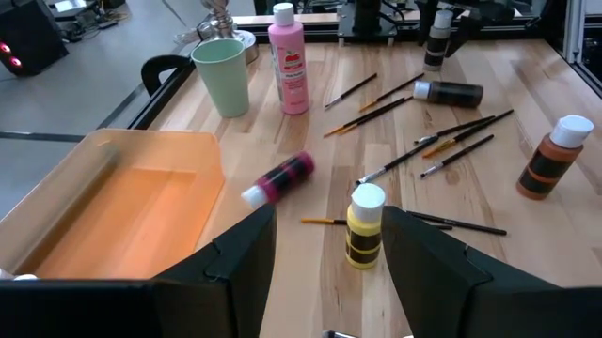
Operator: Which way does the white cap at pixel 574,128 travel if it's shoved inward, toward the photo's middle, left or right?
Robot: Left
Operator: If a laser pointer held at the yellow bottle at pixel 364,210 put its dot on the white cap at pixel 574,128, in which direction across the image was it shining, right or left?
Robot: Right
